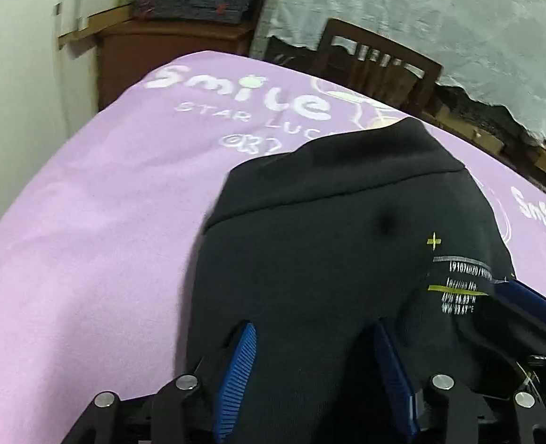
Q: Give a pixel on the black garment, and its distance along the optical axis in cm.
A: <337, 240>, 14.0 centimeters
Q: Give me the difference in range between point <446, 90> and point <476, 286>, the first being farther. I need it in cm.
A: 74.6 centimeters
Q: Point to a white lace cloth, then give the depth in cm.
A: no white lace cloth visible
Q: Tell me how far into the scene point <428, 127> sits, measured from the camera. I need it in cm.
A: 42.3 centimeters
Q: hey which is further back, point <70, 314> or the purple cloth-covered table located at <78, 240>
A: the purple cloth-covered table located at <78, 240>
